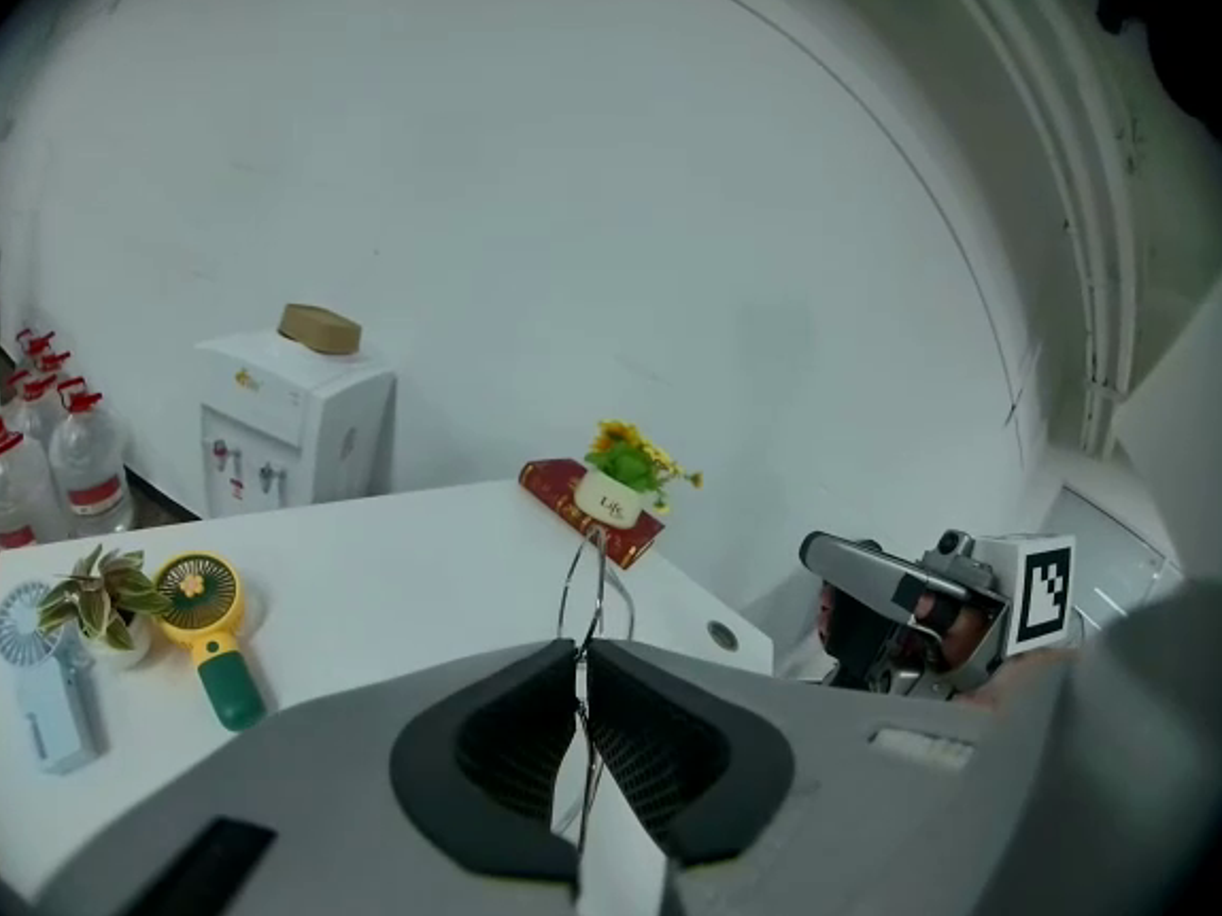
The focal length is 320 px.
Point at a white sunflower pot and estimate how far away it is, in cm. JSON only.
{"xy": [600, 498], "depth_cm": 56.4}
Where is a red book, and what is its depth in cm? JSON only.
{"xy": [553, 479], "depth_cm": 63.9}
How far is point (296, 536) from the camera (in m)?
0.29
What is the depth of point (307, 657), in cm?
20.0
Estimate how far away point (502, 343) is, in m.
0.69
